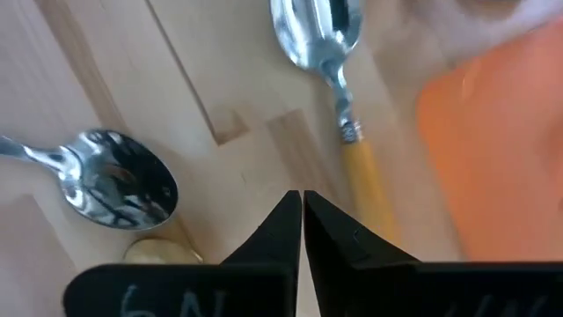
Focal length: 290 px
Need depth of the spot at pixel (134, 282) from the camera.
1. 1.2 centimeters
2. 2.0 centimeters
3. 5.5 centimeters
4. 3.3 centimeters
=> 4. 3.3 centimeters
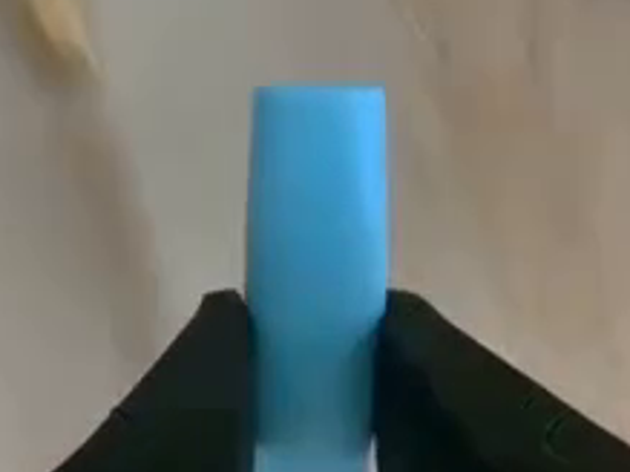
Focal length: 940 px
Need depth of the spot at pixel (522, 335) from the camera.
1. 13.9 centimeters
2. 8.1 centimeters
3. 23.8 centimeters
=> 1. 13.9 centimeters
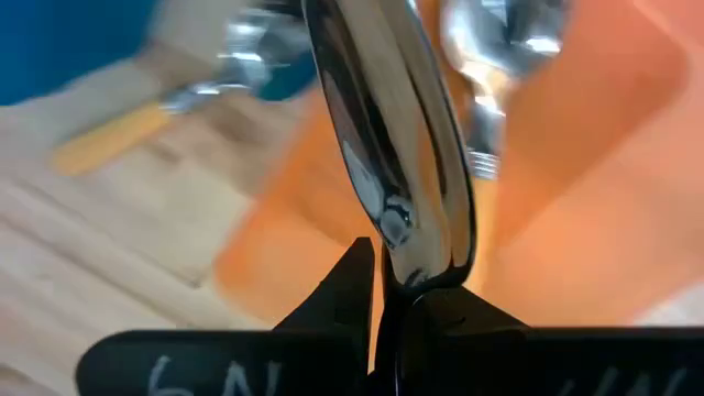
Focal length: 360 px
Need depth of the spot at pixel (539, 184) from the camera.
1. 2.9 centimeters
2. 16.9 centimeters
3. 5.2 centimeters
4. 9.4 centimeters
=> 2. 16.9 centimeters
